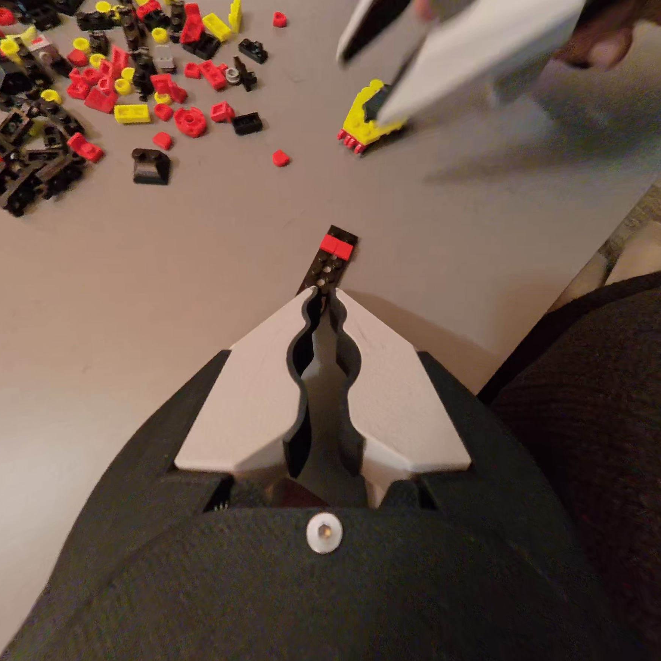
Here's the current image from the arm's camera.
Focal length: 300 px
**Question:** In this picture, how far from the camera is the table at pixel (126, 319)? (Unit: metres) Reply in plain English.
**Answer:** From where the picture was taken, the table at pixel (126, 319) is about 0.141m away.

**Question:** Say the depth of the spot at (405, 374). (Unit: metres) Reply in plain English.
**Answer:** The distance between the lens and the spot at (405, 374) is 0.089m.

**Question:** What is the depth value of the spot at (273, 219)? (Unit: metres) Reply in plain English.
**Answer:** The z-distance from the camera to the spot at (273, 219) is 0.161m.

**Question:** Is the spot at (26, 580) less than 0.07m from the camera?
**Answer:** No

**Question:** What's the distance to the spot at (584, 411) from the camera position? (Unit: metres) Reply in plain English.
**Answer:** Looking through the camera, the spot at (584, 411) is about 0.116m away.

